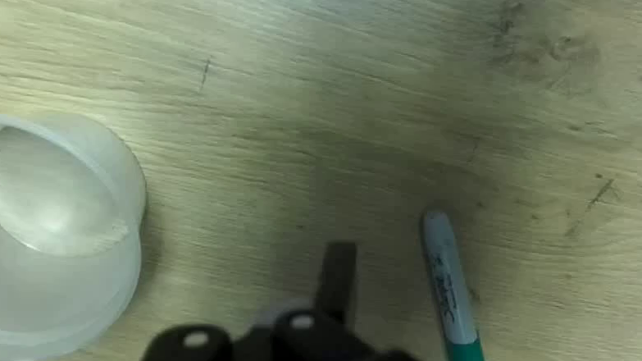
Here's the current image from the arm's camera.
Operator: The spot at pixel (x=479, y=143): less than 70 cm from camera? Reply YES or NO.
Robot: YES.
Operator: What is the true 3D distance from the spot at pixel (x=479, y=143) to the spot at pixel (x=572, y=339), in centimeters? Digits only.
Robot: 15.8
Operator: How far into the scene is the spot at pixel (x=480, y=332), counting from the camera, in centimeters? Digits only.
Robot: 38.5
